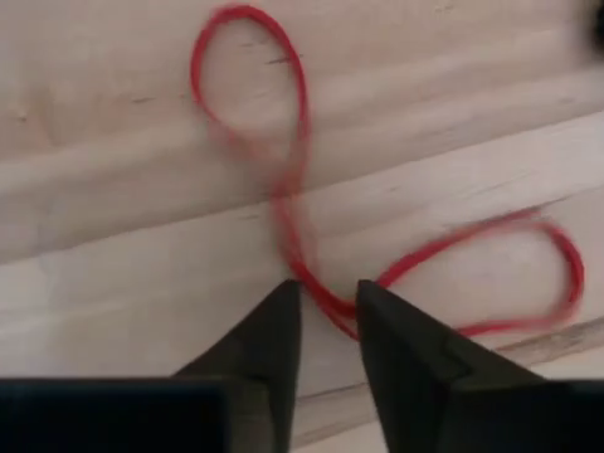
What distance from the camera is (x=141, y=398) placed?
0.034m

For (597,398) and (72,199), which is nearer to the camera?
(597,398)

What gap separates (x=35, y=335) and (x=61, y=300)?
0.035ft

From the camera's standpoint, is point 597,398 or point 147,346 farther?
point 147,346

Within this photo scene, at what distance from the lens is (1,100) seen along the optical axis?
0.290 feet

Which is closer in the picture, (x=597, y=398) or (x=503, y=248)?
(x=597, y=398)

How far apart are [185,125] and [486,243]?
0.273 ft

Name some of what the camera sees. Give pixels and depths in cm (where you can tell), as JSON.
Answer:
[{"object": "red rubber band", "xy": [302, 239]}, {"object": "crossing", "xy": [320, 300], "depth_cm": 10.5}]

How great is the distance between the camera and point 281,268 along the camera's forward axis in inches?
4.04

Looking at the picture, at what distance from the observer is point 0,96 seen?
0.290ft

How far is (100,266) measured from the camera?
0.315ft

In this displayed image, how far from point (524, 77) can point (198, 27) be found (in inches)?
3.24

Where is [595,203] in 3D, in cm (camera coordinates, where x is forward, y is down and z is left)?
(11.3, -0.6, -8.1)

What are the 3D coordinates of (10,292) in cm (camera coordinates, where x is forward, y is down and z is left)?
(9.4, 1.6, 6.9)

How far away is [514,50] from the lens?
0.342ft

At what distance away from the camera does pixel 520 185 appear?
0.109m

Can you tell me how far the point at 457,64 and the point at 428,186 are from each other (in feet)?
0.102

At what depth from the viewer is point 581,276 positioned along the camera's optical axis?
0.115m
